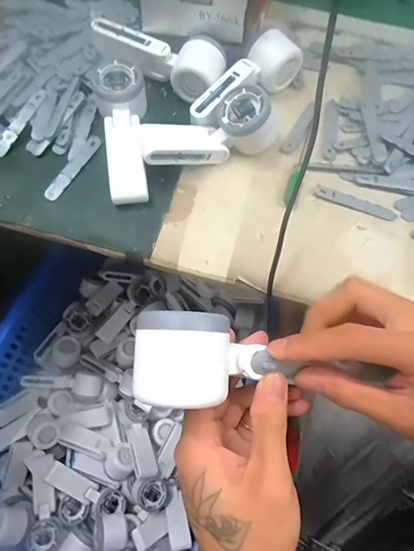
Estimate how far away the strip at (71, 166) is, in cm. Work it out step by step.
Endpoints: (97, 136), (47, 199)
Actual size ~ 9.3 cm
Size in pixels = sqrt((97 - 47)**2 + (199 - 136)**2) = 80 px
Focal length ~ 380 px
Depth = focal length * actual size / size in pixels = 380 * 9.3 / 80 = 44.2 cm
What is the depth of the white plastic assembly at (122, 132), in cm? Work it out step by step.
Endpoints: (111, 59), (137, 203)
Actual size ~ 16.6 cm
Size in pixels = sqrt((137 - 111)**2 + (203 - 59)**2) = 146 px
Depth = focal length * actual size / size in pixels = 380 * 16.6 / 146 = 43.2 cm
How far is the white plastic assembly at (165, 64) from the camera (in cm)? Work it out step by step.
Endpoints: (95, 18), (213, 83)
Actual size ~ 16.6 cm
Size in pixels = sqrt((213 - 95)**2 + (83 - 18)**2) = 135 px
Depth = focal length * actual size / size in pixels = 380 * 16.6 / 135 = 46.7 cm
